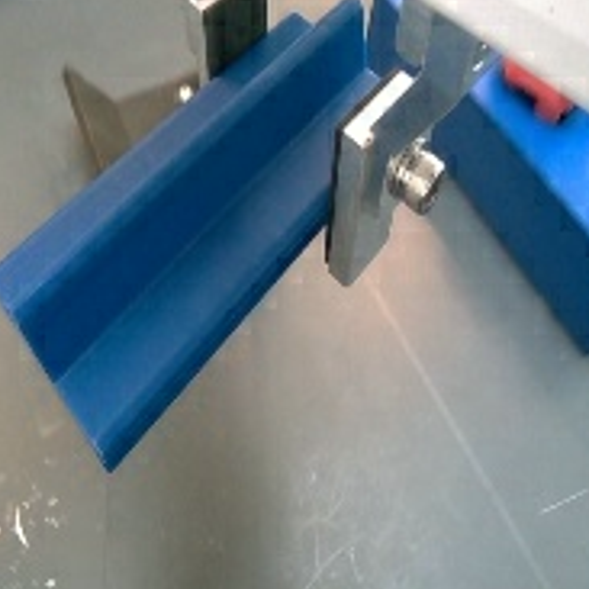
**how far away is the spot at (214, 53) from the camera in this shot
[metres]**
0.130 metres

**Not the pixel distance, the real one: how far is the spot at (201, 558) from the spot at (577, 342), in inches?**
9.0 inches

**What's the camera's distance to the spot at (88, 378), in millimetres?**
103 millimetres

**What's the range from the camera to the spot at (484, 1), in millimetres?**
64 millimetres

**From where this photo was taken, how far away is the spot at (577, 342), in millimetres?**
297 millimetres

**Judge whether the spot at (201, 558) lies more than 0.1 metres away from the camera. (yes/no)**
Yes

